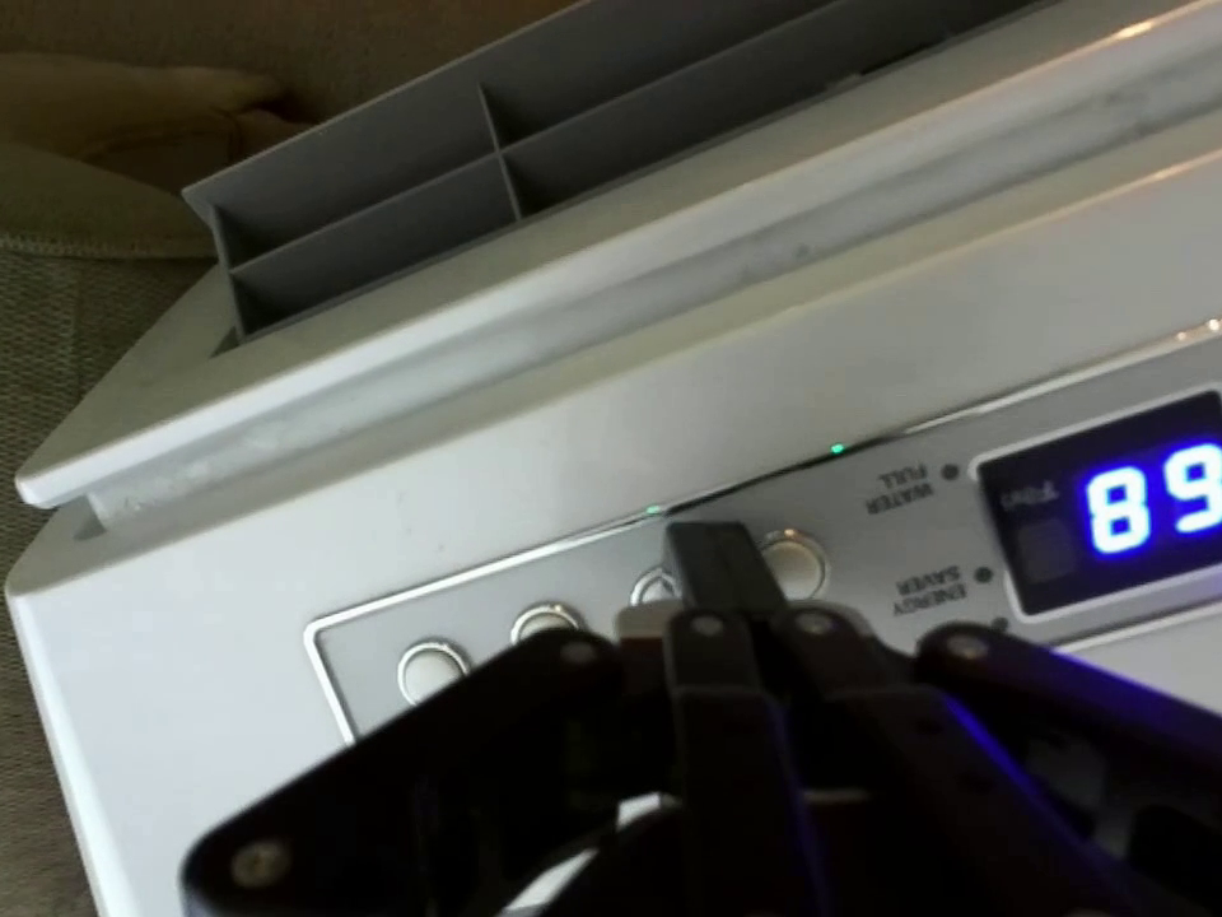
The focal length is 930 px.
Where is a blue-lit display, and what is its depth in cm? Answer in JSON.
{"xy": [1118, 502], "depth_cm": 16.6}
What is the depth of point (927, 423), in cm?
16.9
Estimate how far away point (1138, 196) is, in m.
0.15
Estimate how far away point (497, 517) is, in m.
0.19
